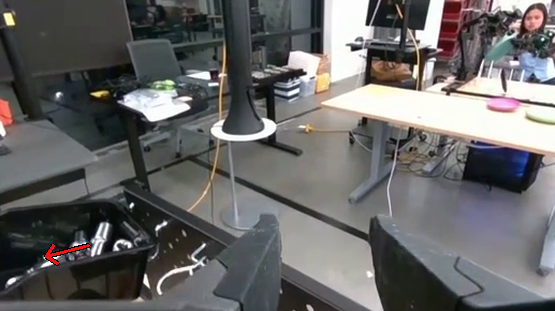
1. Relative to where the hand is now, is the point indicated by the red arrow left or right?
left
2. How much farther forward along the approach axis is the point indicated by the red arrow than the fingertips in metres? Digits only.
0.154
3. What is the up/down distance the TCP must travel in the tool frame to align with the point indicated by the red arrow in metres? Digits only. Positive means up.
-0.118
